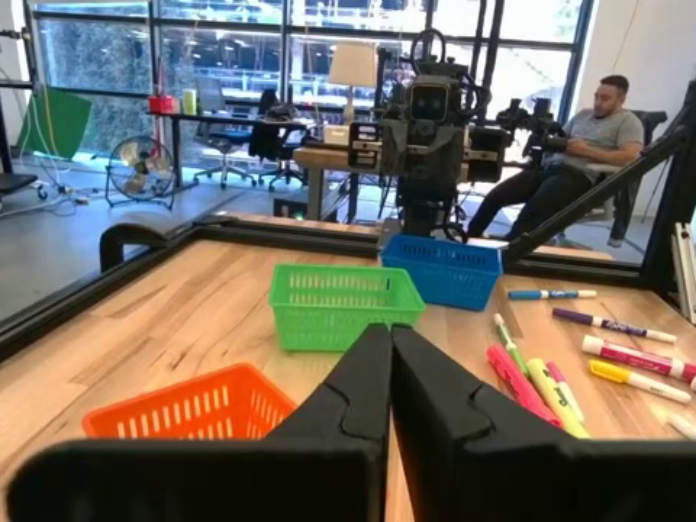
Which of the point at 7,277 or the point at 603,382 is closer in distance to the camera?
the point at 603,382

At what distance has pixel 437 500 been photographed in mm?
71

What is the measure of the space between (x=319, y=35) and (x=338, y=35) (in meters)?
0.165

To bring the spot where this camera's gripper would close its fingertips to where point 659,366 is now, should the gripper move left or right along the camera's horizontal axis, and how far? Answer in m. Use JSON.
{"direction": "right", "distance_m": 0.305}

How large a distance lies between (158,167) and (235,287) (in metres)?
4.182

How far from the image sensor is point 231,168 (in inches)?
174.75

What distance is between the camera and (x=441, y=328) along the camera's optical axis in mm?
539

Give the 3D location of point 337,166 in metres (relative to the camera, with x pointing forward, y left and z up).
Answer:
(1.975, 0.046, 0.397)

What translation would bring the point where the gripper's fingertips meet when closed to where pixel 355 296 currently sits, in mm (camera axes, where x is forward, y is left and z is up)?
(448, 1, -22)

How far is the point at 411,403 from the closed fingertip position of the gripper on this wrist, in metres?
0.027

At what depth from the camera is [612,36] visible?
377.0cm

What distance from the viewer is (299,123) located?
3762 mm

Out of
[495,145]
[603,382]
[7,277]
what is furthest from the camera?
[7,277]

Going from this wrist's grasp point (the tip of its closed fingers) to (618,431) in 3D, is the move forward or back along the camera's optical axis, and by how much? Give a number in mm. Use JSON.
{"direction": "forward", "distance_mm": 275}

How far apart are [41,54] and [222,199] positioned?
91.07 inches

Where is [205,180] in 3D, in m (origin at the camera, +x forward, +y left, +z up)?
(4.786, 1.454, 0.818)

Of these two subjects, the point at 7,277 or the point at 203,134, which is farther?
the point at 203,134

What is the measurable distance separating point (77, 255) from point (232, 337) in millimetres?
2953

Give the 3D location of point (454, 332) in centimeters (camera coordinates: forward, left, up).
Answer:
(53.3, -12.1, -8.2)

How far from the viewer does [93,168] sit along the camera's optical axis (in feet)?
15.309

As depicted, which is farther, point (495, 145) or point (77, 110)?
point (77, 110)

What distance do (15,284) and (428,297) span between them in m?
2.707

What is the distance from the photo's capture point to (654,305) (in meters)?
0.653

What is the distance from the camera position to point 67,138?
14.028 feet

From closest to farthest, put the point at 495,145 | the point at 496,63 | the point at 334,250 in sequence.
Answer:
the point at 495,145 < the point at 334,250 < the point at 496,63

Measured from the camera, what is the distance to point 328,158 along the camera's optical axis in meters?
1.984

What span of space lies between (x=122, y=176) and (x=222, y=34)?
5.266 ft
